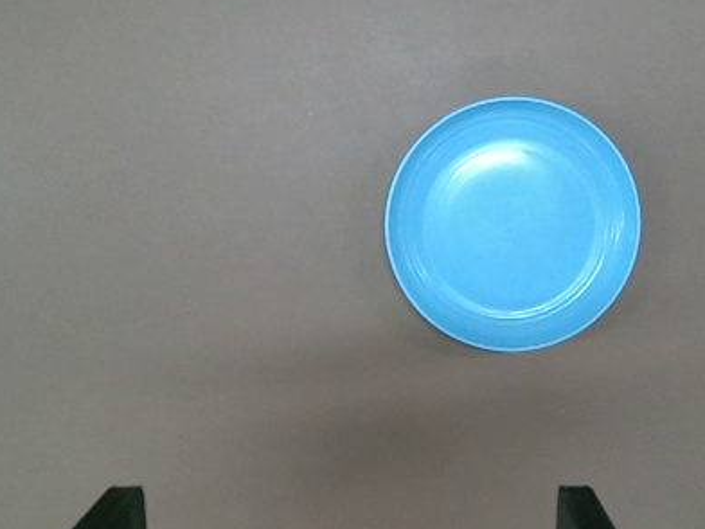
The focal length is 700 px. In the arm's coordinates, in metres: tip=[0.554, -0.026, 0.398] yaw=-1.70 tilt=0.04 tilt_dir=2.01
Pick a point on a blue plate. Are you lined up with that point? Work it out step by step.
Blue plate: at (513, 222)
Going straight down, the gripper lands at: (402, 263)
Gap right in the picture ~ 0.088 m
Gap up in the picture ~ 0.029 m
Picture right, in the arm's axes = (cos(yaw), sin(yaw)) = (cos(-1.70), sin(-1.70)) = (-0.129, -0.992)
Picture up, in the arm's axes = (-sin(yaw), cos(yaw)) = (0.992, -0.129)
Move = gap right * picture right + gap up * picture up = 0.088 * (-0.129, -0.992) + 0.029 * (0.992, -0.129) = (0.017, -0.091) m
Target = tip + move = (0.554, -0.026) + (0.017, -0.091) = (0.571, -0.117) m
Length of the move = sqrt(0.017**2 + (-0.091)**2) = 0.093 m
Lined up (within 0.02 m)? 0.093 >= 0.02, so no
